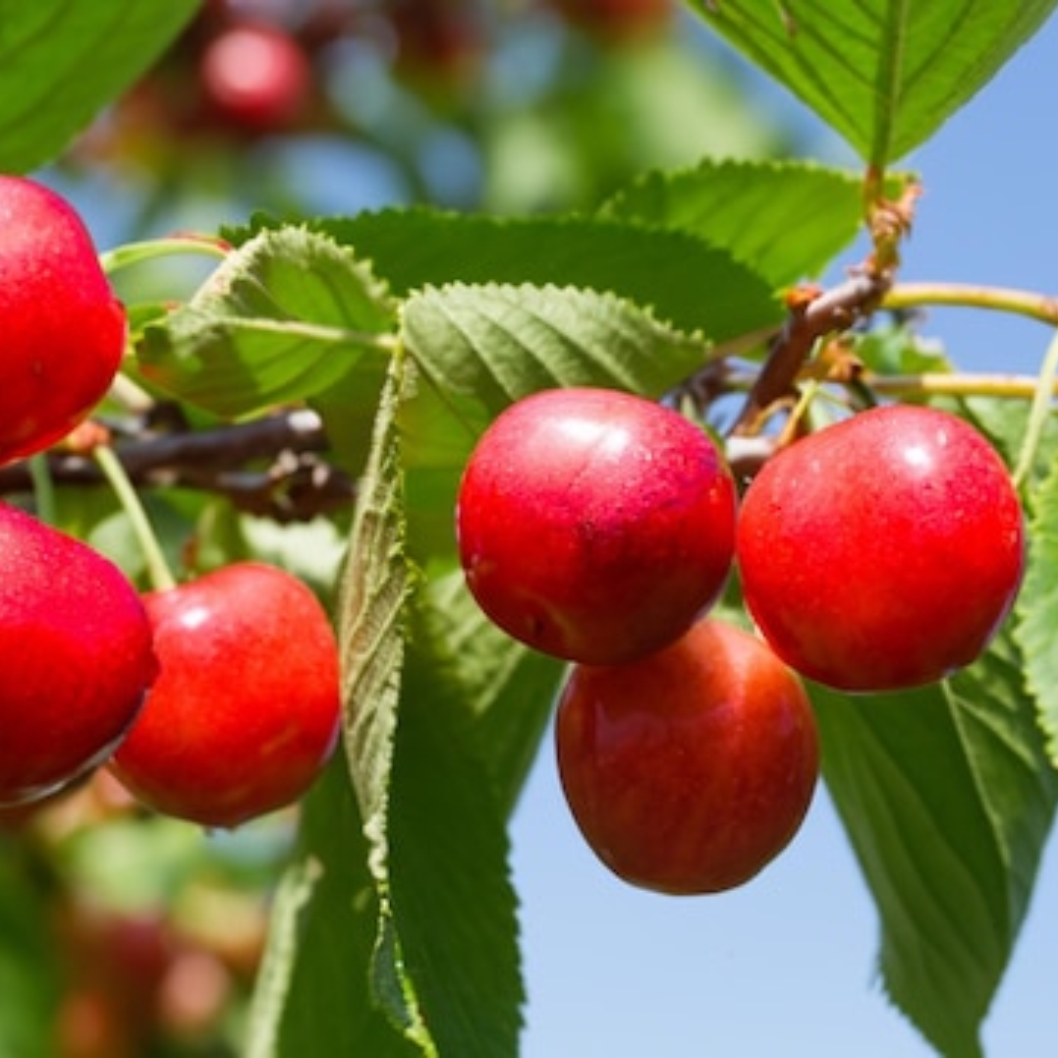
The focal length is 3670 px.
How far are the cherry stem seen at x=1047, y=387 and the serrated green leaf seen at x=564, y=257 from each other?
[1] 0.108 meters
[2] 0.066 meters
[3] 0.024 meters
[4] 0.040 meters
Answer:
[4]
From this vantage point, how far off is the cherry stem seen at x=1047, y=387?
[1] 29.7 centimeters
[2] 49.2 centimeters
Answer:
[1]
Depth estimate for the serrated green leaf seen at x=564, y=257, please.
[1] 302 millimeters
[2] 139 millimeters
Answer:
[1]
